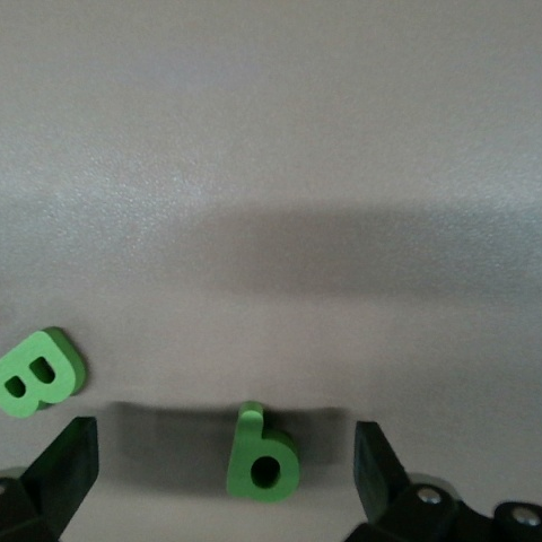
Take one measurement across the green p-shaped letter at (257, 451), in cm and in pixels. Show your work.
Real span ≈ 2.3 cm
Edges: (231, 447), (298, 459)
Apparent span = √((298 − 231)² + (459 − 447)²) = 68 px
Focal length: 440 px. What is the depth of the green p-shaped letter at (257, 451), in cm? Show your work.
Distance from the camera = focal length × real span / apparent span = 440 × 2.3 / 68 = 14.9 cm
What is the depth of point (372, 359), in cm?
15.5
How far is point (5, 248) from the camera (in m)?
0.155
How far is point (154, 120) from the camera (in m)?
0.148
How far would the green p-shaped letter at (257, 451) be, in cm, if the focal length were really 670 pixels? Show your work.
Distance from the camera = focal length × real span / apparent span = 670 × 2.3 / 68 = 22.7 cm
